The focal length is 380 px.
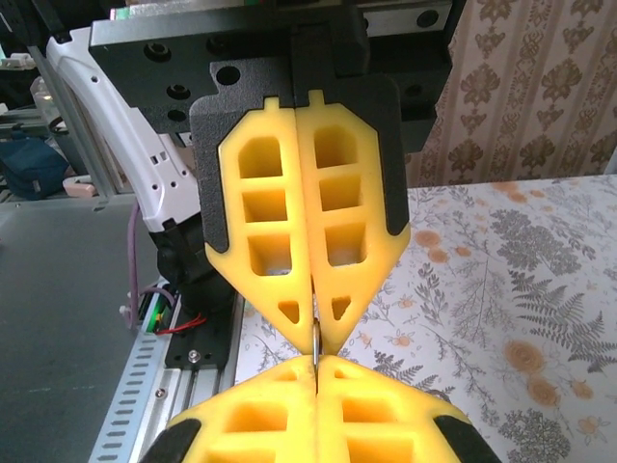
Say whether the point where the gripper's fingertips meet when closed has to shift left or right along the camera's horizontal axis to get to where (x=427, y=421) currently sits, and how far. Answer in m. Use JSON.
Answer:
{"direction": "right", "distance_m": 0.018}

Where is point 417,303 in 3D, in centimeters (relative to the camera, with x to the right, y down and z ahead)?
(13.6, 9.2, 48.1)

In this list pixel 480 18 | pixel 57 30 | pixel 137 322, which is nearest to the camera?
pixel 57 30

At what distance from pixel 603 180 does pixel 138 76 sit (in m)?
0.811

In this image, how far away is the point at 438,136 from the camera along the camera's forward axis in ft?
2.334

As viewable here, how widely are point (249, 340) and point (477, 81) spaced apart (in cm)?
56.9

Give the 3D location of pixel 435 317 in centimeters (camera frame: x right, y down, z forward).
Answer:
(15.2, 10.6, 46.1)

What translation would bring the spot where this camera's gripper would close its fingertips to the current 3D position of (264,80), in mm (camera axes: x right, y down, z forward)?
(-13, -73, 1)

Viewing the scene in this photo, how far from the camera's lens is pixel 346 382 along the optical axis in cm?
7.6

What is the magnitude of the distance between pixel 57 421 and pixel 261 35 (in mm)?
461

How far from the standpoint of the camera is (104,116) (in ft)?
1.165

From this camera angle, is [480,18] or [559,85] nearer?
[480,18]

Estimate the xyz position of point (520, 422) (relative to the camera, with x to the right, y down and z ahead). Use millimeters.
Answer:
(202, 184, 359)

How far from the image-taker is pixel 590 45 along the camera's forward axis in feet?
2.030

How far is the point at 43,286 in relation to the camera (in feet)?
1.786

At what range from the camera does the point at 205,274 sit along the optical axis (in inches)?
16.55

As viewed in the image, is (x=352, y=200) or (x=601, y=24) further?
(x=601, y=24)

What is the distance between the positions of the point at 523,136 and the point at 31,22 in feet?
2.488

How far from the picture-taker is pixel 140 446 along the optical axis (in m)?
0.364

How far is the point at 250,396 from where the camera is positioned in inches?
2.82

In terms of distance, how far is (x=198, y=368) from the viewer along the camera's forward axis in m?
0.424

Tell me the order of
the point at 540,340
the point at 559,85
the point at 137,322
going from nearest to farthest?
the point at 540,340 → the point at 137,322 → the point at 559,85

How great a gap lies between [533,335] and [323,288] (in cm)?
43.9

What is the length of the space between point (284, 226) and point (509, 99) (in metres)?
0.724

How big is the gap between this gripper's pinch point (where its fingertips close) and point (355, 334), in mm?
372

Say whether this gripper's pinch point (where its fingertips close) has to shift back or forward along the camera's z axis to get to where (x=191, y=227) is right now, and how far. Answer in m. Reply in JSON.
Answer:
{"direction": "forward", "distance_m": 0.306}
